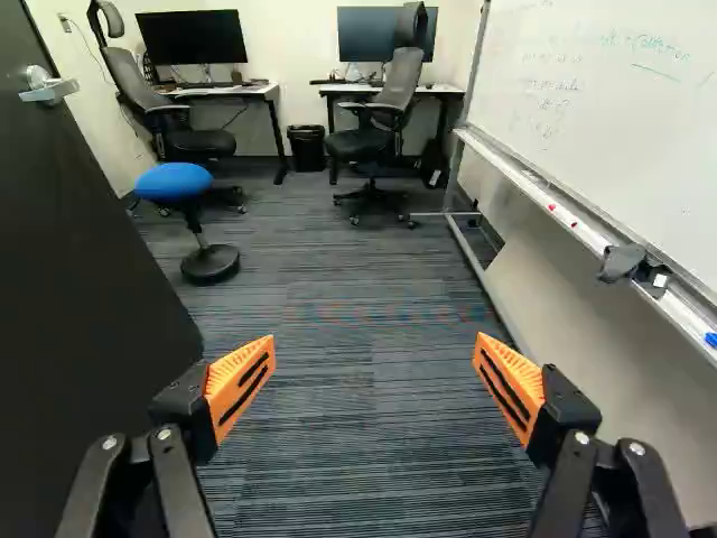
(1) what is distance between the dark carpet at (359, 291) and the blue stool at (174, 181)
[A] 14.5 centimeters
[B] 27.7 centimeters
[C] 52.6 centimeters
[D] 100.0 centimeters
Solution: D
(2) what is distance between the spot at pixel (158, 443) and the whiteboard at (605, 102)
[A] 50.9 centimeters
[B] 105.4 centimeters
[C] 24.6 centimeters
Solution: B
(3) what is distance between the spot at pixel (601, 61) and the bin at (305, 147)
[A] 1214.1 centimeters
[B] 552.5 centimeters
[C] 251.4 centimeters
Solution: C
